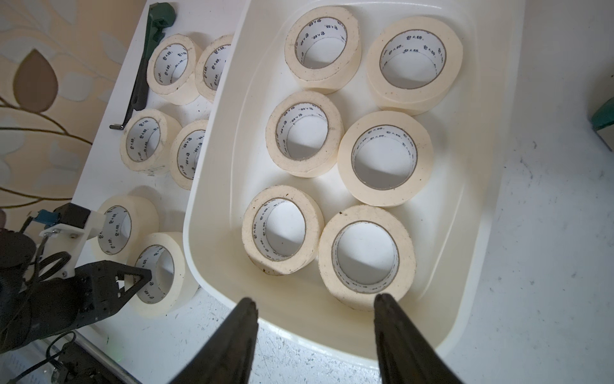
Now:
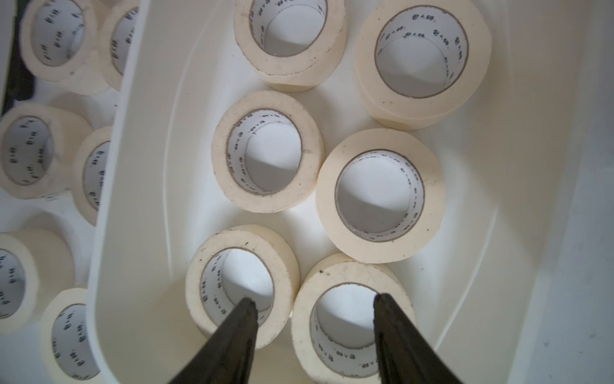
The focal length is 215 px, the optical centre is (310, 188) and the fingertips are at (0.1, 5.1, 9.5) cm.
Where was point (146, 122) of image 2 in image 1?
[227, 111]
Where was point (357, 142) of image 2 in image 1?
[367, 121]
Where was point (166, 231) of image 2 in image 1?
[229, 192]
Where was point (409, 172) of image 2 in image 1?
[407, 142]
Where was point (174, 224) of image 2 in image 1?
[235, 187]
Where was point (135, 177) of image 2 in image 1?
[217, 146]
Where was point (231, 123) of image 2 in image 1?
[280, 113]
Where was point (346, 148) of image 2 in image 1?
[359, 125]
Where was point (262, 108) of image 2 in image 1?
[301, 102]
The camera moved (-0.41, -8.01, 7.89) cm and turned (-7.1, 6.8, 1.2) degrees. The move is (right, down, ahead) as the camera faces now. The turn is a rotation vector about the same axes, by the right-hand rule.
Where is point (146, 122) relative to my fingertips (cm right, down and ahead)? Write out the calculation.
Match in image 1: (227, 111)
Lens distortion: small, but non-square pixels can throw off triangulation
Depth by eye ≈ 19.8 cm
Right of the camera ≈ -15.1 cm
Down from the camera ≈ -5.7 cm
Offset = (right, down, depth) - fingertips = (-15.1, -5.7, 19.8) - (0.1, 5.1, 9.5) = (-15.2, -10.8, 10.3) cm
Between the fingers? no
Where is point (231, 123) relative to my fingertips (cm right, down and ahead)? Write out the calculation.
Match in image 1: (280, 113)
Lens distortion: small, but non-square pixels can throw off triangulation
Depth by eye ≈ 22.2 cm
Right of the camera ≈ -8.2 cm
Down from the camera ≈ -6.3 cm
Offset = (right, down, depth) - fingertips = (-8.2, -6.3, 22.2) - (0.1, 5.1, 9.5) = (-8.3, -11.4, 12.7) cm
Between the fingers? no
